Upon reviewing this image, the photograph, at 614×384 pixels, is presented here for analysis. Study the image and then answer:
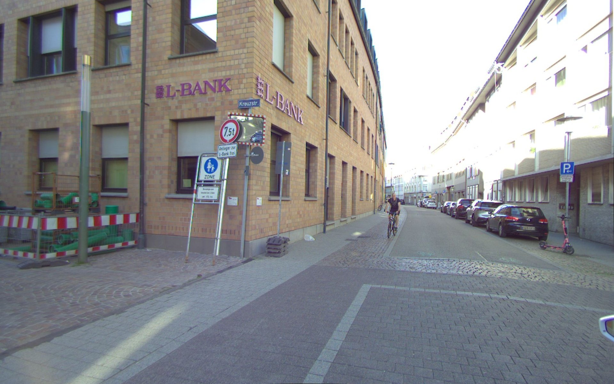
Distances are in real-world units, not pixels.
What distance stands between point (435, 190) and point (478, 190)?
27.9 m

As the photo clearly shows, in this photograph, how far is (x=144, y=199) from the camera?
9006 mm

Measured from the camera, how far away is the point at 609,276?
21.8 ft

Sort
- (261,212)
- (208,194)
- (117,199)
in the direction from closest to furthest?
(208,194) < (261,212) < (117,199)

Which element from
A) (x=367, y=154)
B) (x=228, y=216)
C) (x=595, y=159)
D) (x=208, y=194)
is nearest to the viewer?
(x=208, y=194)

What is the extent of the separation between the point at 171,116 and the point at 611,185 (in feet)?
52.0

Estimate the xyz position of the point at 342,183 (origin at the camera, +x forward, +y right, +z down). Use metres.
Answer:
(19.03, 2.02, -0.63)

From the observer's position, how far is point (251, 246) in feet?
27.1

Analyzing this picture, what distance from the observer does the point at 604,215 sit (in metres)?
12.4

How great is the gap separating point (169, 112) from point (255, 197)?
3.33 m

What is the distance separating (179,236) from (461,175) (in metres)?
42.2

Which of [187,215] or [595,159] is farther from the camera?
[595,159]

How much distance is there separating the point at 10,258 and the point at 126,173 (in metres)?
3.21

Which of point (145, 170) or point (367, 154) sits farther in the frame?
point (367, 154)

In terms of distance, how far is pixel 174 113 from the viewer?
8.70 m

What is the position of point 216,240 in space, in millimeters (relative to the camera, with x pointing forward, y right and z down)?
(7742, -2268, 1083)

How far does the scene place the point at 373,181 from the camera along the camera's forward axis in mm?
34010

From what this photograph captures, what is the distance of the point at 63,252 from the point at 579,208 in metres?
19.3

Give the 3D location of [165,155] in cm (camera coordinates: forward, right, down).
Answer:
(881, -401, -105)

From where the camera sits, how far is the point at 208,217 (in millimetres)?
8205

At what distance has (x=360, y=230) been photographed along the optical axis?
49.0 feet

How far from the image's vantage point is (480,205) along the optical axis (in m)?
18.7

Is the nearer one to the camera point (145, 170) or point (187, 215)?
point (187, 215)
